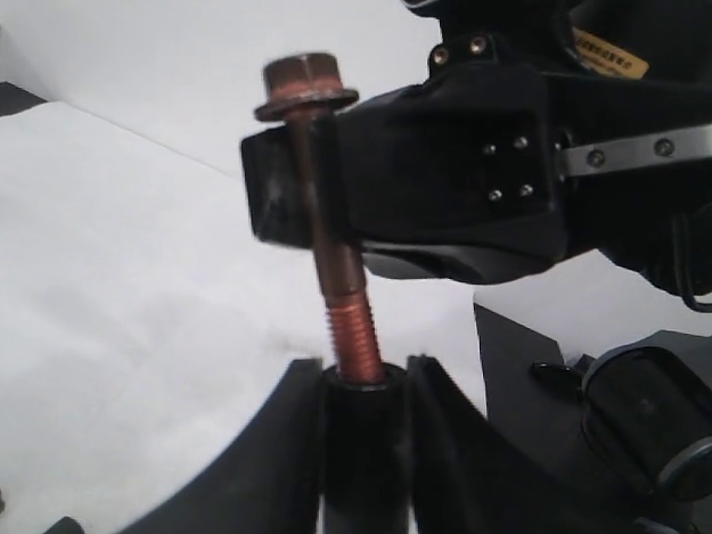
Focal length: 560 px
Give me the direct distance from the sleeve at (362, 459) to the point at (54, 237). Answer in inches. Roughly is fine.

18

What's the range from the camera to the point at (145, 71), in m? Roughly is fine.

0.62

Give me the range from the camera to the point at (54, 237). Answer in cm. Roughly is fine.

49

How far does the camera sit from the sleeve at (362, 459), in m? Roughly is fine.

0.10

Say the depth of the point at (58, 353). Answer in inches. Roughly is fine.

15

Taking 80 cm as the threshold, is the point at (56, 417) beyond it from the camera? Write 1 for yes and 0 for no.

0

